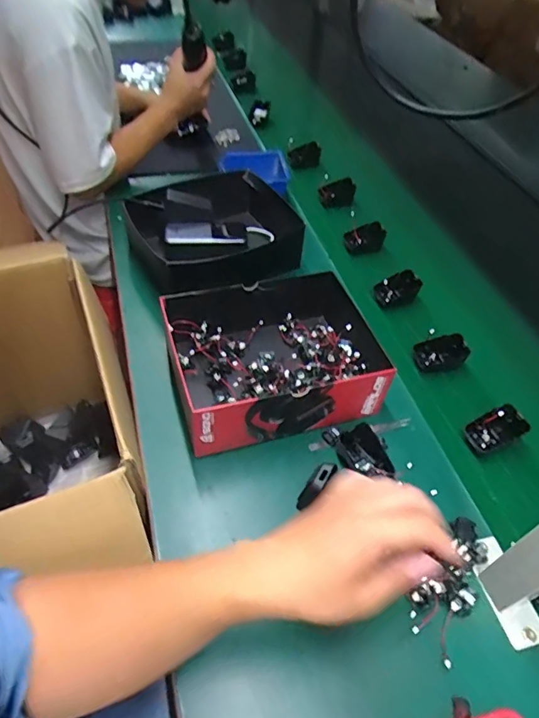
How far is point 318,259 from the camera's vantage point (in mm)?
769

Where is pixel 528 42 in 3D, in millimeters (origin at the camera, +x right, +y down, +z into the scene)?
(915, -1117, 1701)

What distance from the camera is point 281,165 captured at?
34.28 inches

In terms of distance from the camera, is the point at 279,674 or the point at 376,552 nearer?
the point at 376,552

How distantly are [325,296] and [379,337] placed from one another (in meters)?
0.206

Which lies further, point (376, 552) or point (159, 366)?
point (159, 366)

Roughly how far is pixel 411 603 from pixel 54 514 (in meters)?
0.347

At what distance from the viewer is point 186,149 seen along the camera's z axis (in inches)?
35.75

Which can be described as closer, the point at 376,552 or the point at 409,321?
the point at 376,552

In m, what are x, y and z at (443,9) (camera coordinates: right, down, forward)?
(0.711, -1.425, 1.963)

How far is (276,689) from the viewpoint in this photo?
0.436m

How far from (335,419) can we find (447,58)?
1378 mm

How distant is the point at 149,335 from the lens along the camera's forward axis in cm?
66.2

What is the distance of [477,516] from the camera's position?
523 mm

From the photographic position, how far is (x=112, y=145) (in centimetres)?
76.8

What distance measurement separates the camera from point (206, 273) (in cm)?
66.3

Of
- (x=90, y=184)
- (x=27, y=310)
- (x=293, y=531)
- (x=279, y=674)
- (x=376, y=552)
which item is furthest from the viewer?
(x=90, y=184)

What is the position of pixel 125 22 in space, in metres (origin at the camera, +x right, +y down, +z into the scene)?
(-0.403, -0.944, 1.352)

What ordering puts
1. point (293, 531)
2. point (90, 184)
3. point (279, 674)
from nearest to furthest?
point (293, 531), point (279, 674), point (90, 184)

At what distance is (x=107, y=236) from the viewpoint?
90.3cm

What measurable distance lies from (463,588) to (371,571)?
0.183 metres

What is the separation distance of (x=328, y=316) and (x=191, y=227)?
0.831ft

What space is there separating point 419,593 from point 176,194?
0.606 m
